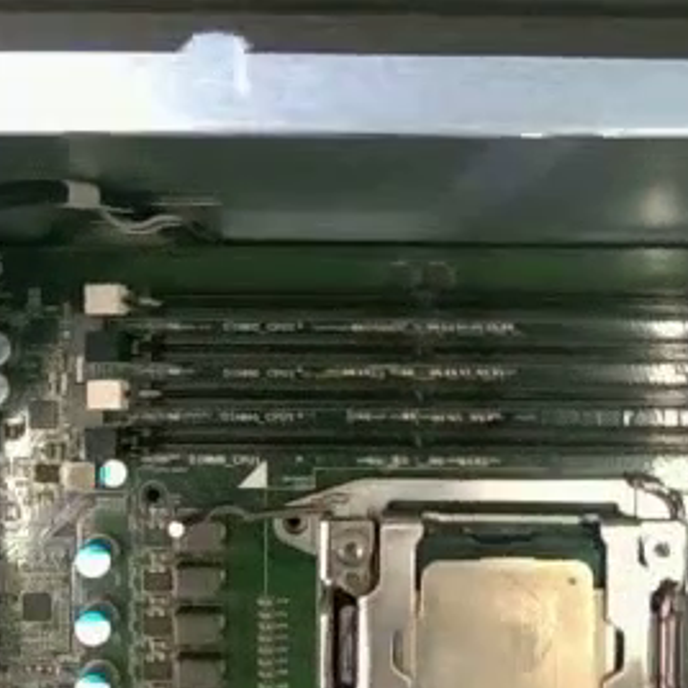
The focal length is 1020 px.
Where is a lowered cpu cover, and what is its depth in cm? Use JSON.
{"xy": [507, 512], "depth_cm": 22.9}
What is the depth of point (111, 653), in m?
0.231
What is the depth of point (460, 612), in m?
0.224
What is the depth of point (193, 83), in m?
0.084
